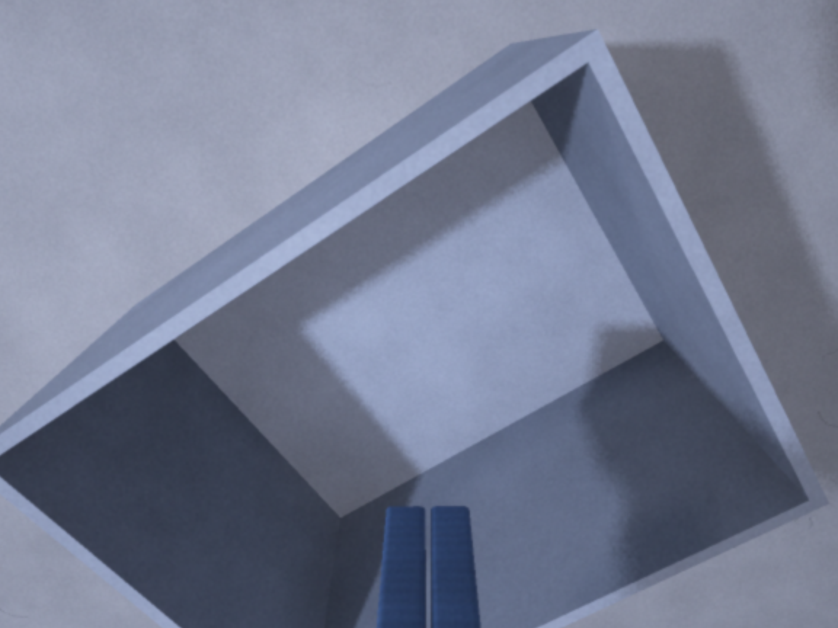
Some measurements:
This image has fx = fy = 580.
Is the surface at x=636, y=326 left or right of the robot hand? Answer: right
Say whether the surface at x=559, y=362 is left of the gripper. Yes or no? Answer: no
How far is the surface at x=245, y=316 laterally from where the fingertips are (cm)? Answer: 5.4 left
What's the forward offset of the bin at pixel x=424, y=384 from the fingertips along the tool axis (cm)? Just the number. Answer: 8.4
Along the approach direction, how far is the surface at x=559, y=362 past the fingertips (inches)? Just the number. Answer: 3.3
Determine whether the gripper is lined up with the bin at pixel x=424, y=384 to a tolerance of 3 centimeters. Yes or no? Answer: yes
